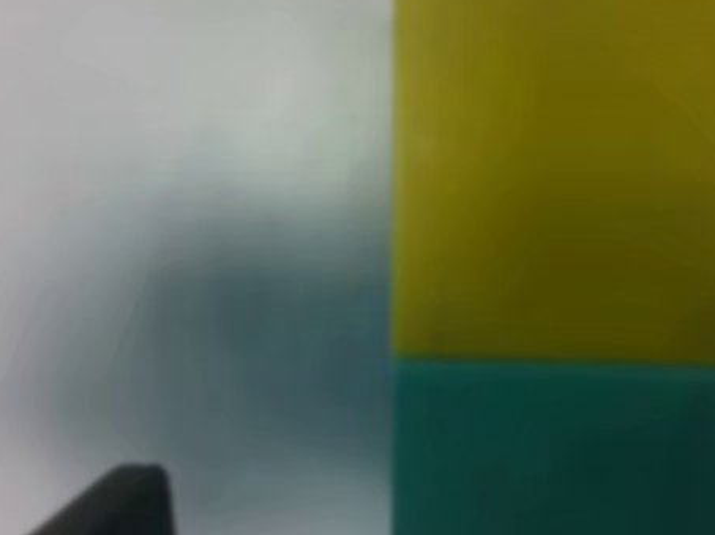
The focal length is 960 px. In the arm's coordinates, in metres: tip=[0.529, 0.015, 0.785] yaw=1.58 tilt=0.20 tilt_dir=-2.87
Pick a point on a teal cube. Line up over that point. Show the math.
Teal cube: pixel (575, 504)
Spot straight below the gripper: (471, 497)
Gap right in the image ≈ 0.012 m
Gap up in the image ≈ 0.003 m
Image right, in the arm's axes = (cos(yaw), sin(yaw)) = (cos(1.58), sin(1.58)) = (-0.009, 1.000)
Image up, in the arm's axes = (-sin(yaw), cos(yaw)) = (-1.000, -0.009)
Move = gap right * image right + gap up * image up = 0.012 * (-0.009, 1.000) + 0.003 * (-1.000, -0.009) = (-0.003, 0.012) m
New position = tip + move = (0.529, 0.015) + (-0.003, 0.012) = (0.526, 0.027) m
Length of the move = sqrt((-0.003)^2 + 0.012^2) = 0.012 m
Lined up already (within 0.02 m)? 0.012 < 0.02, so yes
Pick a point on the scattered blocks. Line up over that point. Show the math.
Scattered blocks: pixel (583, 303)
Spot straight below the gripper: (471, 497)
Gap right in the image ≈ 0.012 m
Gap up in the image ≈ 0.028 m
Image right, in the arm's axes = (cos(yaw), sin(yaw)) = (cos(1.58), sin(1.58)) = (-0.009, 1.000)
Image up, in the arm's axes = (-sin(yaw), cos(yaw)) = (-1.000, -0.009)
Move = gap right * image right + gap up * image up = 0.012 * (-0.009, 1.000) + 0.028 * (-1.000, -0.009) = (-0.028, 0.012) m
New position = tip + move = (0.529, 0.015) + (-0.028, 0.012) = (0.501, 0.027) m
Length of the move = sqrt((-0.028)^2 + 0.012^2) = 0.030 m
Lined up already (within 0.02 m)? 0.030 >= 0.02, so no
